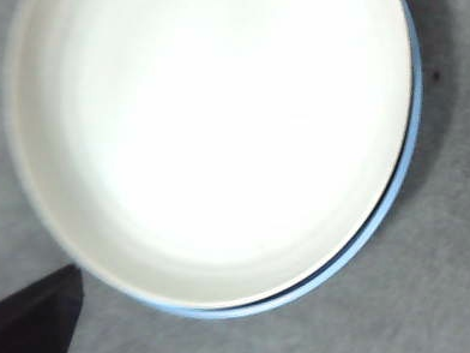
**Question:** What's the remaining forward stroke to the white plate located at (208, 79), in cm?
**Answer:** About 16.7 centimeters.

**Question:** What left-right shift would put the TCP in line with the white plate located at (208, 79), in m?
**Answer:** 0.038 meters to the left or so.

